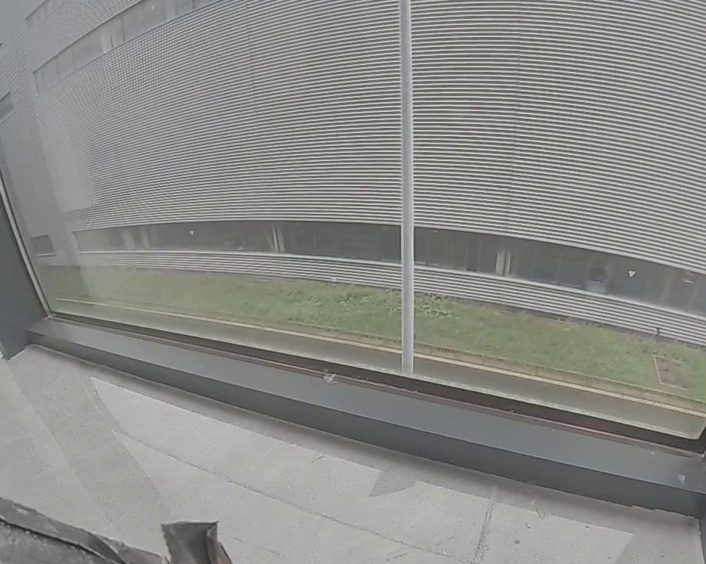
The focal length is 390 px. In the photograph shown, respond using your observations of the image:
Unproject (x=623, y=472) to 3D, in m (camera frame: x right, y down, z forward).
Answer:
(0.306, 0.197, 0.343)

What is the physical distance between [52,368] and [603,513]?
106.4cm

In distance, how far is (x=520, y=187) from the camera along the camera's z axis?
387 millimetres

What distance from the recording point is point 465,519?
1.185 ft

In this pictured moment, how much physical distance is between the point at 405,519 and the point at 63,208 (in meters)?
0.858

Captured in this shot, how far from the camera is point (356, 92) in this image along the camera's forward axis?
42.4cm

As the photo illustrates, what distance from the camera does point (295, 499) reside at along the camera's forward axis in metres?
0.410

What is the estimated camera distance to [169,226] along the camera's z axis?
0.618m

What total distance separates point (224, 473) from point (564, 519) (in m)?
0.425

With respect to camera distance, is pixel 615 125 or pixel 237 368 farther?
pixel 237 368

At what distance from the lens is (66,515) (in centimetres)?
39.7

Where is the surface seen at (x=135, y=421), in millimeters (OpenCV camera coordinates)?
(-359, 207, 567)

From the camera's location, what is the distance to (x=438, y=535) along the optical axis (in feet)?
1.141

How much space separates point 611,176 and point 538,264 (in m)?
0.117

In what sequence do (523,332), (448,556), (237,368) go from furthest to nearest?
(237,368), (523,332), (448,556)

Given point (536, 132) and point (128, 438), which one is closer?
point (536, 132)

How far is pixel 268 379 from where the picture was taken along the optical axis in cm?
56.5

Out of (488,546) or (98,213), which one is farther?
(98,213)

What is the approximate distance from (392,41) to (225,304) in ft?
1.436

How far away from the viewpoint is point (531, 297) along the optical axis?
41.8 cm

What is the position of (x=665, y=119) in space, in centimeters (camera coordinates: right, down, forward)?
(27.7, -16.9, 30.1)

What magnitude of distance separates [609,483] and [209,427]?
54.5 centimetres

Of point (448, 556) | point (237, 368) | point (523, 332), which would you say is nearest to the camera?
point (448, 556)
